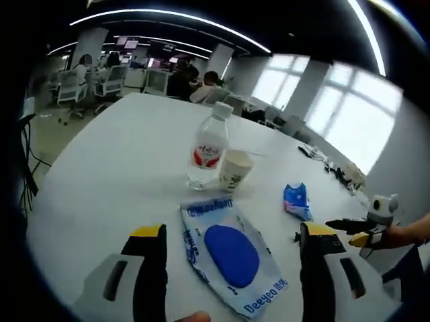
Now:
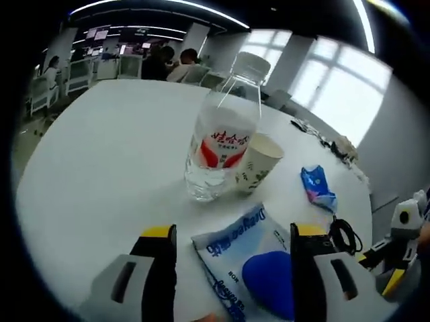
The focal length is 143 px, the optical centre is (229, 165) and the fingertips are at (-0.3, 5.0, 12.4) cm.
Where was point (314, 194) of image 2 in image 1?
[288, 204]
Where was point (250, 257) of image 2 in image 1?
[213, 225]
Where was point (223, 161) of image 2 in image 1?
[205, 162]
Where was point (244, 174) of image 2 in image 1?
[224, 176]
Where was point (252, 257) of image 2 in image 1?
[214, 225]
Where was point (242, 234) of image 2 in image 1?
[212, 210]
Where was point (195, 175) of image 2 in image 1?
[190, 170]
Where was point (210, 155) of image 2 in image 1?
[198, 158]
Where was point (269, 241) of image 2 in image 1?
[230, 221]
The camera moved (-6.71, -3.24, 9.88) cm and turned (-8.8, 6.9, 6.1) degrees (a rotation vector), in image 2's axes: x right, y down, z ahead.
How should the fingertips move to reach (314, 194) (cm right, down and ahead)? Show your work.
Match in image 1: (288, 204)
Lens distortion: too large to triangulate
Depth: about 27.7 cm
Right of the camera: about 19.3 cm
Down from the camera: about 6.5 cm
From the fingertips = (right, down, depth) - fingertips = (19.3, 6.5, 27.7) - (-0.3, 5.0, 12.4) = (19.6, 1.5, 15.3) cm
Between the fingers? no
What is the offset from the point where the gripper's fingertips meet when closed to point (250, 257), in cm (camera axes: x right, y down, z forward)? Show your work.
Match in image 1: (213, 225)
Lens distortion: too large to triangulate
Depth: about 13.1 cm
Right of the camera: about 2.4 cm
Down from the camera: about 10.0 cm
From the fingertips = (right, down, depth) - fingertips = (2.4, 10.0, 13.1) - (-0.3, 5.0, 12.4) = (2.7, 5.0, 0.7) cm
Between the fingers? no
